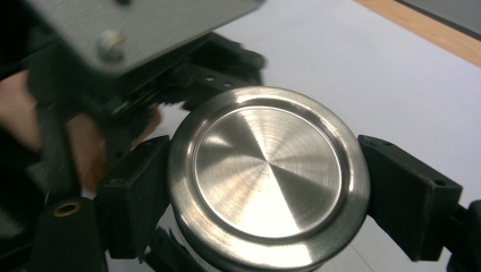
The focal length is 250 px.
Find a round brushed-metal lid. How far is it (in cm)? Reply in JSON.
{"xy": [269, 178], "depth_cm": 7.7}
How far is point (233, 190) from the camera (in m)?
0.074
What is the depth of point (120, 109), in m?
0.095
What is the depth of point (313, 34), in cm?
37.6
